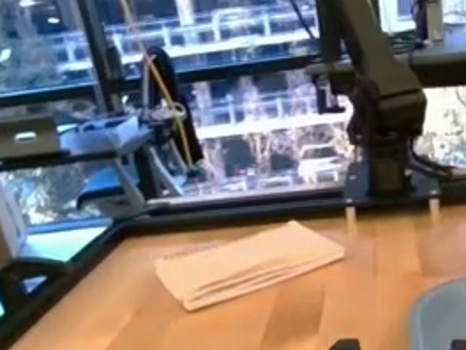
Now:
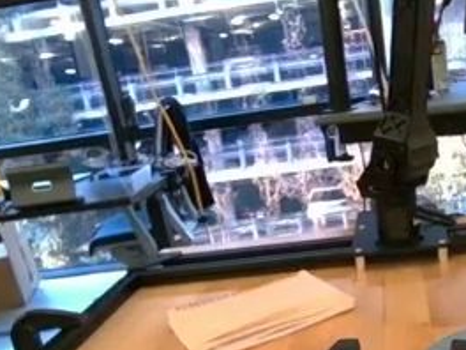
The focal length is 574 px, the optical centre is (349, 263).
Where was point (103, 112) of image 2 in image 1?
[88, 63]
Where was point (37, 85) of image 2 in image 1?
[19, 35]
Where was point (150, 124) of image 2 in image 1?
[137, 75]
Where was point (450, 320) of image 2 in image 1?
[442, 270]
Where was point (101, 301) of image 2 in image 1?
[87, 250]
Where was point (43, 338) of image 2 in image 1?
[28, 286]
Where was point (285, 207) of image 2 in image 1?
[275, 165]
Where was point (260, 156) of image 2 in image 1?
[250, 111]
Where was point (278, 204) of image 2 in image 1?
[268, 161]
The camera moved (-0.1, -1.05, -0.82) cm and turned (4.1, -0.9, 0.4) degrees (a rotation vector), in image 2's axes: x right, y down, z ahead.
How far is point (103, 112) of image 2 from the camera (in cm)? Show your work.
Match in image 1: (88, 63)
Lens distortion: small
With the camera's turn undone = (88, 63) rotated by (-4.1, 0.9, -0.4) degrees = (103, 111)
Parallax in y = 111 - 112 = -1 px, too small to triangulate
Estimated depth: about 319.0 cm
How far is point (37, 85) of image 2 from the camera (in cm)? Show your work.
Match in image 1: (19, 35)
Lens distortion: too large to triangulate
Estimated depth: about 315.1 cm
